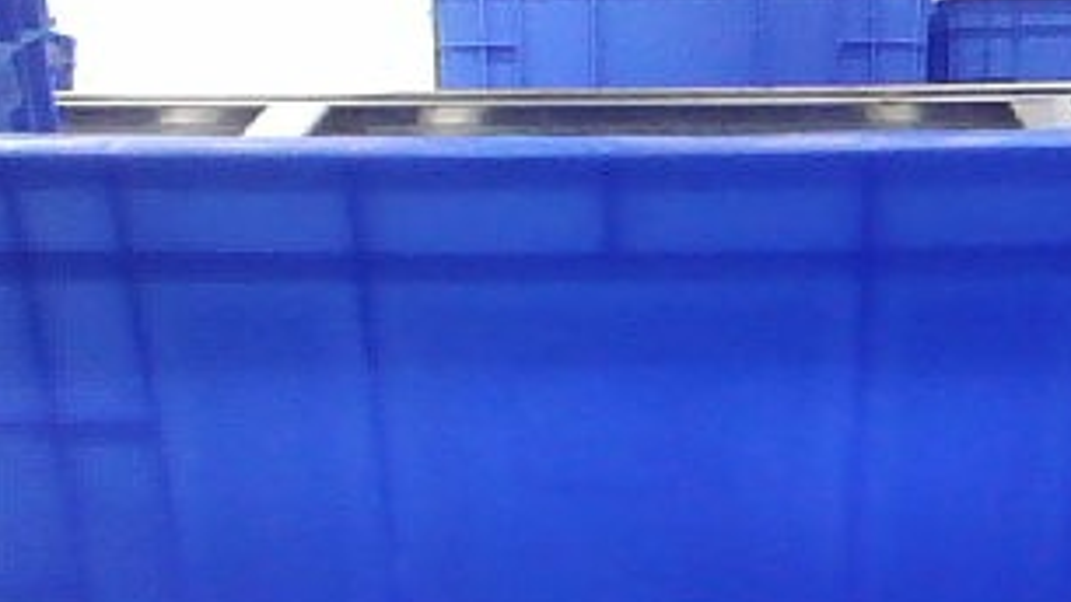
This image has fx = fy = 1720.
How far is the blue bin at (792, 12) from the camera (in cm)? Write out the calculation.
Physical size ≈ 42.8 cm
Opposite edges: (436, 18), (929, 12)
Size in pixels = sqrt((929 - 436)^2 + (18 - 12)^2) = 493 px
Depth = focal length * physical size / size in pixels = 1720 * 42.8 / 493 = 149.3 cm
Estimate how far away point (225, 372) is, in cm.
49.0
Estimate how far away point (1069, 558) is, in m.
0.51
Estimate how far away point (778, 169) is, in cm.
46.1
